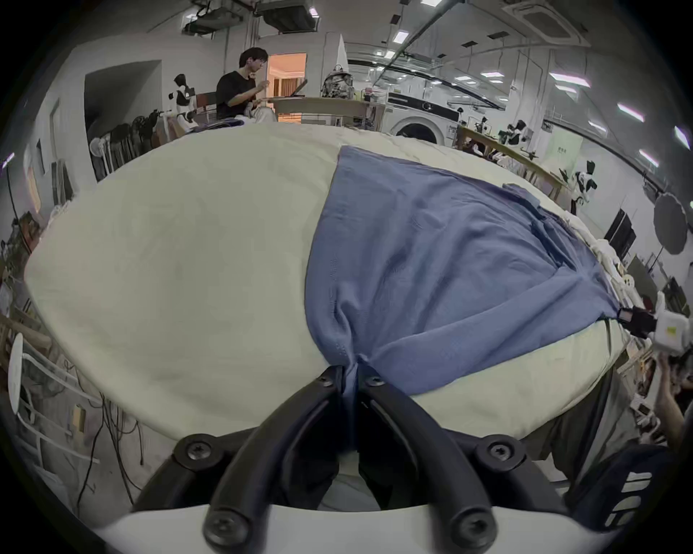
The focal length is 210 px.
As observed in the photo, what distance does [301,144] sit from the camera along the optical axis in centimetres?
40.0

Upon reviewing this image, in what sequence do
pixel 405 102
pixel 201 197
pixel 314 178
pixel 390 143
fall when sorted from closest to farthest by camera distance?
1. pixel 201 197
2. pixel 314 178
3. pixel 390 143
4. pixel 405 102

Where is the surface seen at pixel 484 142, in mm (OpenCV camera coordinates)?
(1160, -1143, 1234)

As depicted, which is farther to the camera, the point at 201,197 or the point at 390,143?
the point at 390,143

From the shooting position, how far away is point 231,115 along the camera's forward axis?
1.142 meters

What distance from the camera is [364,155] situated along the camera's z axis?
35.7 cm

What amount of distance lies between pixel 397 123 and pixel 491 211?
1.409 m

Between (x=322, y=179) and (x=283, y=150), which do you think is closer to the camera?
(x=322, y=179)

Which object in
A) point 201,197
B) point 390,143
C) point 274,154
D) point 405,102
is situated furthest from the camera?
point 405,102

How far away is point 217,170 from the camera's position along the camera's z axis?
0.269 metres

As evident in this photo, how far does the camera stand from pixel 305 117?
136.3cm

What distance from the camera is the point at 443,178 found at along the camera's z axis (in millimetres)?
354

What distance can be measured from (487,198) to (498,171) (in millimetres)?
705

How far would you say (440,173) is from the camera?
37.1 centimetres

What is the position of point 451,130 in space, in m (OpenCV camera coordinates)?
(0.821, -1.160, 1.209)

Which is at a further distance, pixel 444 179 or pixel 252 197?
pixel 444 179

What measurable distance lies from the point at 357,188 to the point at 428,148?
0.579 m

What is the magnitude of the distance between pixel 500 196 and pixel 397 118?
51.03 inches

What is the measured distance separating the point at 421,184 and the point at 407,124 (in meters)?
1.409

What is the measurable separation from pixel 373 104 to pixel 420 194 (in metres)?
1.488

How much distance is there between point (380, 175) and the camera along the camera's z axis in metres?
0.305

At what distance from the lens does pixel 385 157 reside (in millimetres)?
379

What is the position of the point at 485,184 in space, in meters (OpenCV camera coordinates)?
(0.325, -0.219, 0.380)
